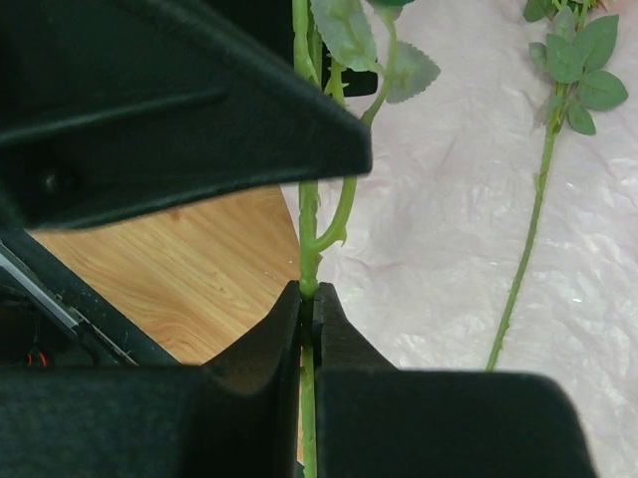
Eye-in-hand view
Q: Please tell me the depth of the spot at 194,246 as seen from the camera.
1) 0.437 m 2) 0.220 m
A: 1
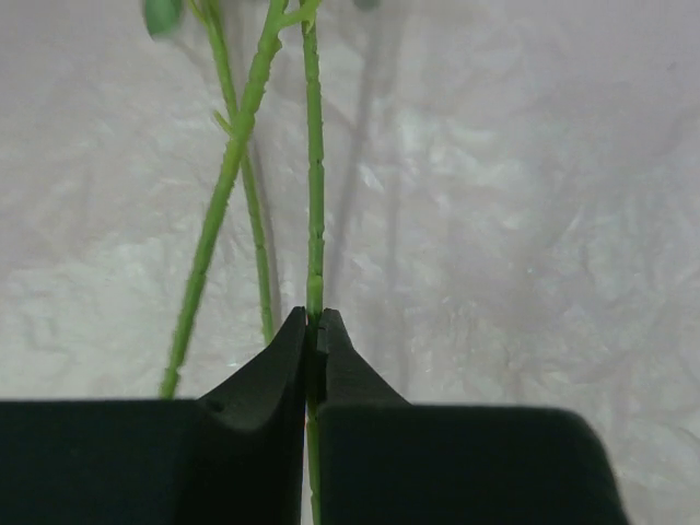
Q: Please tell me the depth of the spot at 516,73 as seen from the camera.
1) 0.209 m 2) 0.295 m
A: 1
